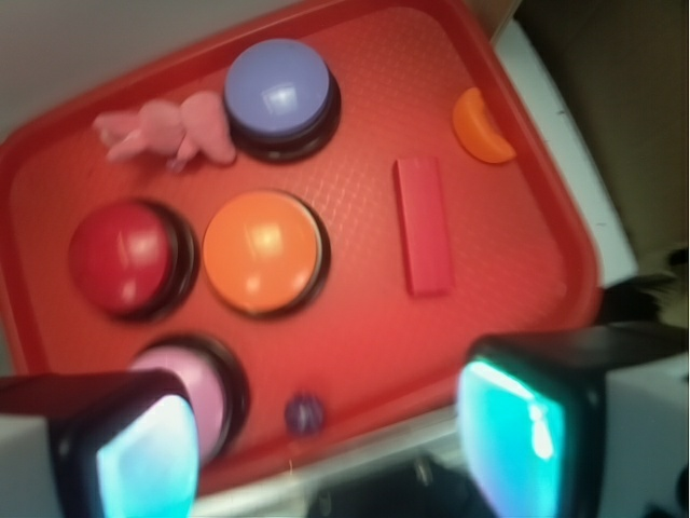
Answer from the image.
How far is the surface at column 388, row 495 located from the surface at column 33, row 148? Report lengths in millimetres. approximately 360 mm
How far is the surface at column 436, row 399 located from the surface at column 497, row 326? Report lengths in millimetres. approximately 64 mm
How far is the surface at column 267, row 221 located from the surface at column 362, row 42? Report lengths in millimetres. approximately 165 mm
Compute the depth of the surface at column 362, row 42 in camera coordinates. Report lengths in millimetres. approximately 268 mm
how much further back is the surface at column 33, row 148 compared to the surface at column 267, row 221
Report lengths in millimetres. approximately 47 mm
